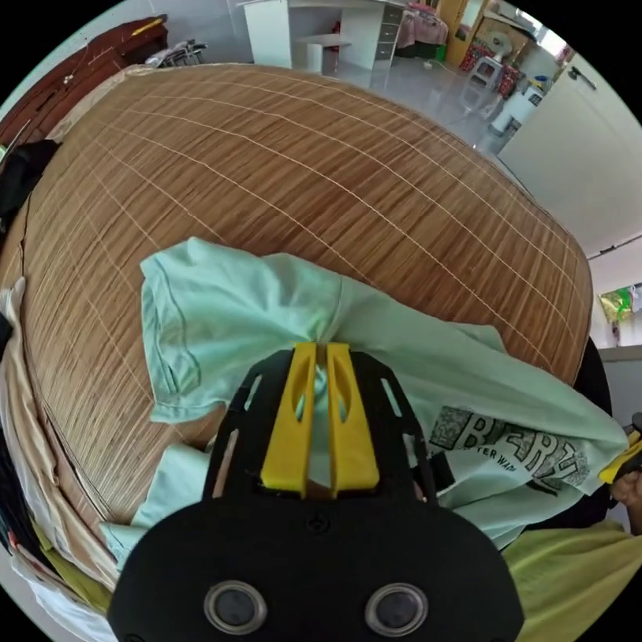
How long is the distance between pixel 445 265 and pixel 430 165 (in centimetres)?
13.7

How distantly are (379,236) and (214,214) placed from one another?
162mm

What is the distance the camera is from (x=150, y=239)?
0.640 feet

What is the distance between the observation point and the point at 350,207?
0.659ft

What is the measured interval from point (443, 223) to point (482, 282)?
70mm

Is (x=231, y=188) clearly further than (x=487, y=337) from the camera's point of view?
Yes

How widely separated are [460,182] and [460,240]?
0.090 meters

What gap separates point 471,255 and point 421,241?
5.6 cm

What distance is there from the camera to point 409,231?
19.6 cm

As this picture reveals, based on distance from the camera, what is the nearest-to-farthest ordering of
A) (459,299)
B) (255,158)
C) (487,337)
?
(487,337)
(459,299)
(255,158)

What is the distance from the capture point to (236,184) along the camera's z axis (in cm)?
20.8

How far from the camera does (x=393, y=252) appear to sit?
0.626 ft

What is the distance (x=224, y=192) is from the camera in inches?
8.09

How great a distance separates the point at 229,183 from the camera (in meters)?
0.208

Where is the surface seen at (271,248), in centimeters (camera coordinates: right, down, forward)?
(-4.3, -6.6, 19.2)

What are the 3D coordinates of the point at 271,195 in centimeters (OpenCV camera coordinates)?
(-4.9, -12.8, 20.5)

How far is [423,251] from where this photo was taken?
19.2 cm

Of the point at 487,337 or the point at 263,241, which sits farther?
the point at 263,241

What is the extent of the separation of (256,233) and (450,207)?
0.202 meters

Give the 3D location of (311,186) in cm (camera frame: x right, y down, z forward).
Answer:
(-0.9, -13.7, 20.6)

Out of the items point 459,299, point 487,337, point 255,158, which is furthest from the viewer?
point 255,158

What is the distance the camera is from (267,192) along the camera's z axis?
0.206 meters

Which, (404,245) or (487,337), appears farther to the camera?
(404,245)
